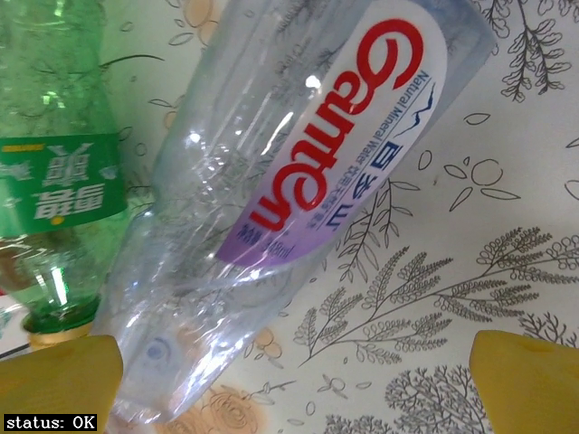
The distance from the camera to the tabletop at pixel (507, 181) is one hundred one millimetres.
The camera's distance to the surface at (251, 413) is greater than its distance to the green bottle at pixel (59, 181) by fifty millimetres.
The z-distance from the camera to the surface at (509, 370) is seventy-nine millimetres.
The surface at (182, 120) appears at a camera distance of one hundred forty-one millimetres.
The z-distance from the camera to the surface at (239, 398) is one hundred sixty-seven millimetres.
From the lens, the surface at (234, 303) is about one hundred eighteen millimetres away.
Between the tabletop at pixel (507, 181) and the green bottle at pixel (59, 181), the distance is one hundred forty-one millimetres.
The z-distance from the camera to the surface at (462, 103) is one hundred one millimetres.
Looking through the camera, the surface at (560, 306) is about one hundred four millimetres away.
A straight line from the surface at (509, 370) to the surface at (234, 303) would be seventy-nine millimetres long.
